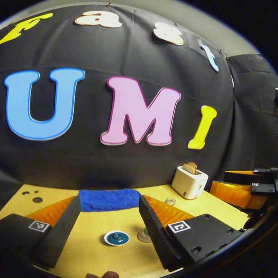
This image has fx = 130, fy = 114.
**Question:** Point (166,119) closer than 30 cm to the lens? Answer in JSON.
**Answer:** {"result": false}

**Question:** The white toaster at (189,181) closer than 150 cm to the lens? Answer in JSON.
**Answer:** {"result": true}

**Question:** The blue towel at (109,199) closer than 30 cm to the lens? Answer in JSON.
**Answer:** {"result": false}

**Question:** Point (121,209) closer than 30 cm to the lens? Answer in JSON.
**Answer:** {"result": false}

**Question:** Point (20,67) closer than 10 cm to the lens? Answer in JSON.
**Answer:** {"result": false}

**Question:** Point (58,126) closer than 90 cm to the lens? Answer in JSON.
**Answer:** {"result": true}

